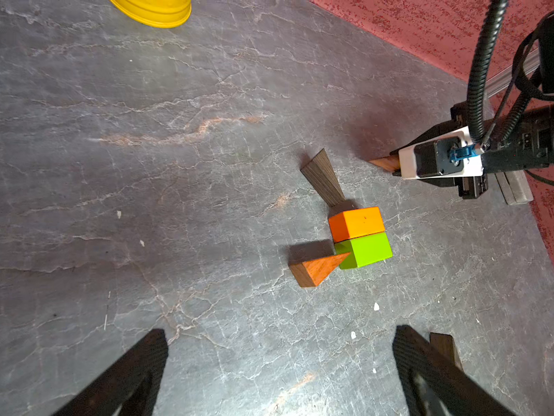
sensor-to-green block at x=369, y=249 distance (meters)	0.269
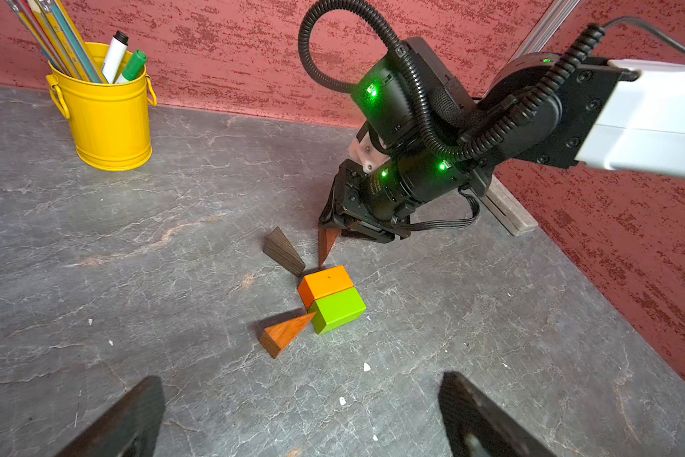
sensor-to-orange block at x=325, y=282 distance (meters)	0.345
